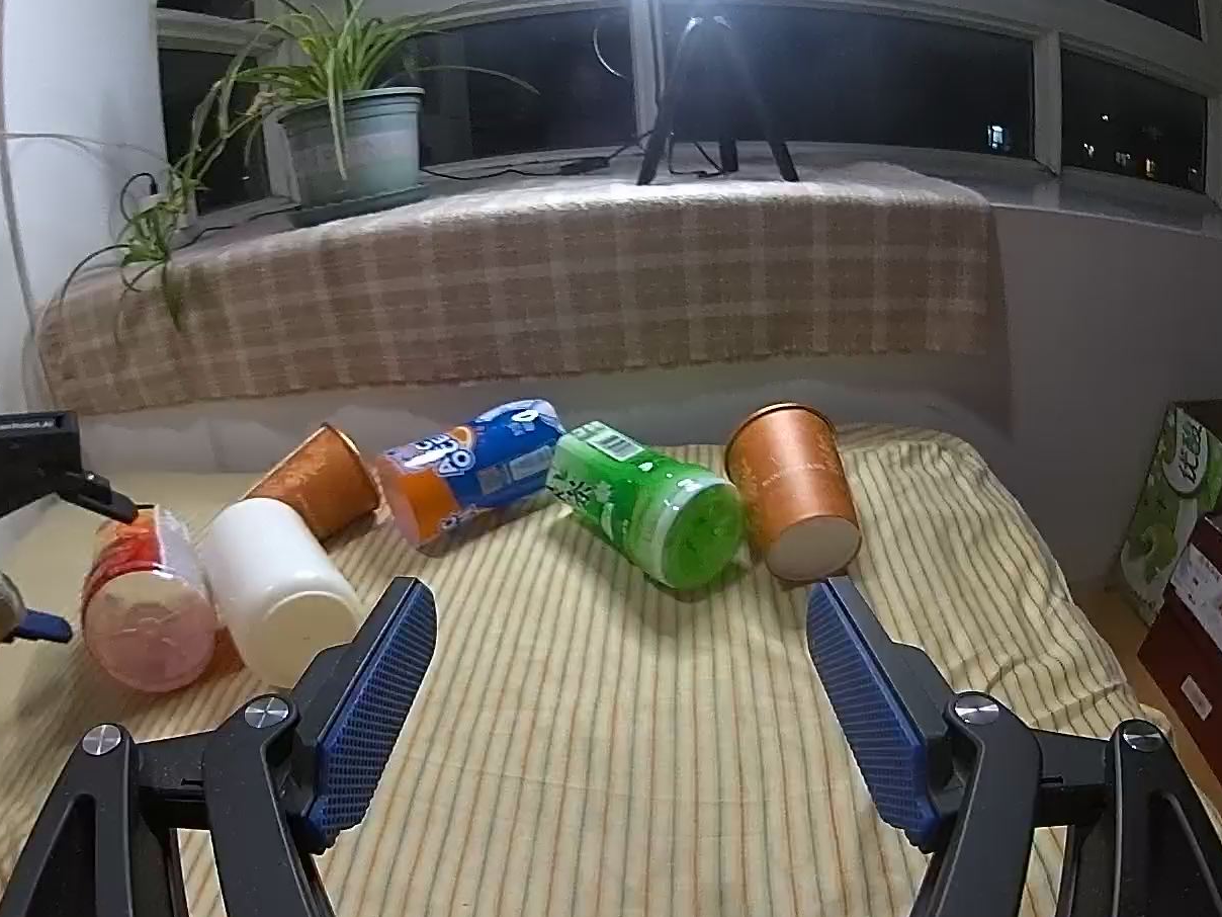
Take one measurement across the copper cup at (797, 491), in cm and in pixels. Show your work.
Actual size ~ 5.5 cm
Endpoints: (746, 505), (845, 479)
Apparent size = sqrt((845 - 746)**2 + (505 - 479)**2) = 102 px
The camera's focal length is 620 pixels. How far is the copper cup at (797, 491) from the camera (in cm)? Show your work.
Distance from the camera = focal length * actual size / apparent size = 620 * 5.5 / 102 = 33.4 cm
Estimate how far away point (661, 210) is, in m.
0.422
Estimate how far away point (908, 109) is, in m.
1.075
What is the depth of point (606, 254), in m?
0.435
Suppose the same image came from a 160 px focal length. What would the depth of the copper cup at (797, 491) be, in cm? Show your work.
Distance from the camera = focal length * actual size / apparent size = 160 * 5.5 / 102 = 8.6 cm
